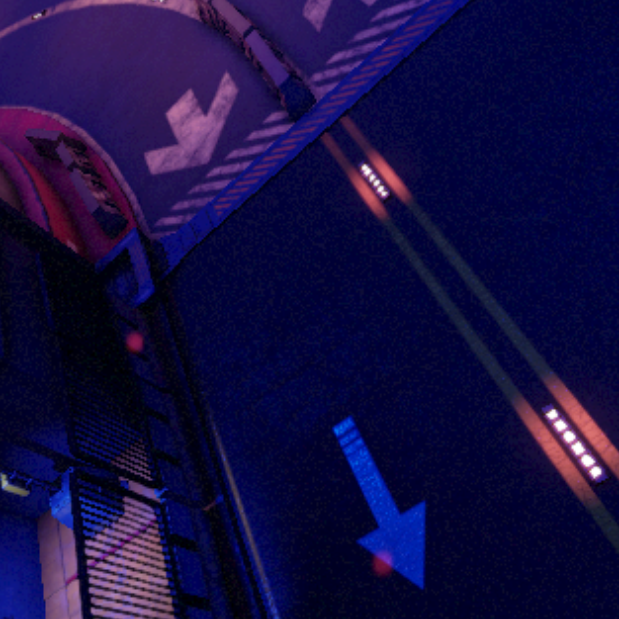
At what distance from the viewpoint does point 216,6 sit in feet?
57.2

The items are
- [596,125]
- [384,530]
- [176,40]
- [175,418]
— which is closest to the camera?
[384,530]

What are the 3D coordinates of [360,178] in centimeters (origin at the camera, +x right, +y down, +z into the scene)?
(87, -227, 1267)

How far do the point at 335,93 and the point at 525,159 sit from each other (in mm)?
4906

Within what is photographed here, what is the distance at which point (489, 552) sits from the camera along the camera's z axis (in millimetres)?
7824

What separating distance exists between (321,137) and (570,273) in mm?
6402

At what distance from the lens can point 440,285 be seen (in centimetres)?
1042

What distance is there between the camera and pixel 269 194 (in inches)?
550

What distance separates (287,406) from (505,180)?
4888mm

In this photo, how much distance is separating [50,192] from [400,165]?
430 inches

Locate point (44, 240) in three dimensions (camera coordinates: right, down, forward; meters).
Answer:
(-6.07, -1.49, 14.41)

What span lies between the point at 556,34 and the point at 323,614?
32.6 ft

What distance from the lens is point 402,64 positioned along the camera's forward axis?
13.7 meters

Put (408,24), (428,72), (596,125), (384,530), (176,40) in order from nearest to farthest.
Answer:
(384,530), (596,125), (428,72), (408,24), (176,40)

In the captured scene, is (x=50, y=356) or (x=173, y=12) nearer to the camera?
(x=50, y=356)

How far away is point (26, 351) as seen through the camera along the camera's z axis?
10.5 m

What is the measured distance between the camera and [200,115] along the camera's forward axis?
17.2 metres

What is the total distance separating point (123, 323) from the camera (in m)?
12.7

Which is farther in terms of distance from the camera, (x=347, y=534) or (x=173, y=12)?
(x=173, y=12)

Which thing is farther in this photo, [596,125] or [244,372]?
[244,372]

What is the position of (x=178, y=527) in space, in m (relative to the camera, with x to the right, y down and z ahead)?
(-2.06, 3.42, 9.33)

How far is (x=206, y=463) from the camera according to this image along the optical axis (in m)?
10.8

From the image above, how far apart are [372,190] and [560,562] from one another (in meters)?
7.30
